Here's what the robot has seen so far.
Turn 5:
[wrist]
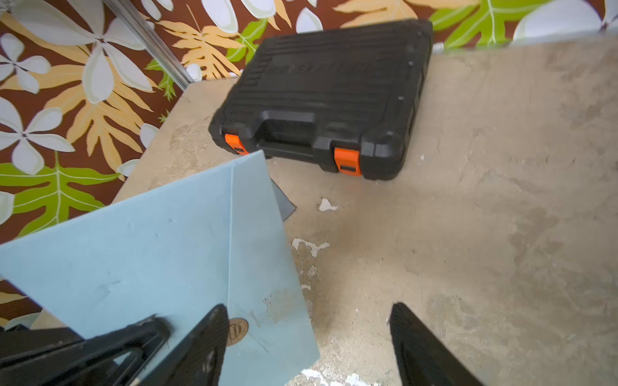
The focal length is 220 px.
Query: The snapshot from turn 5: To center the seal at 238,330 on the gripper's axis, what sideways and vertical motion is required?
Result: 4.8 cm to the left, 5.7 cm down
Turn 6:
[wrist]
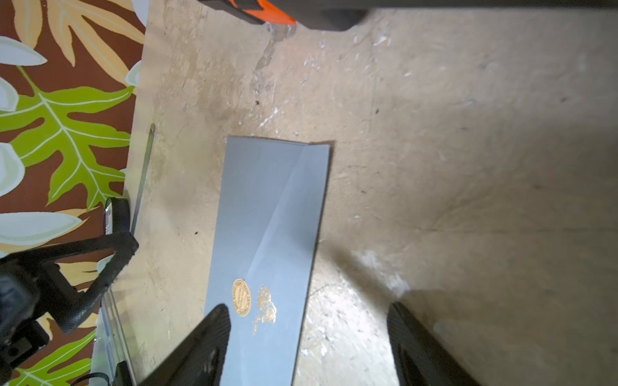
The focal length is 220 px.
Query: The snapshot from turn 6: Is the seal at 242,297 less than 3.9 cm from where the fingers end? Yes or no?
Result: no
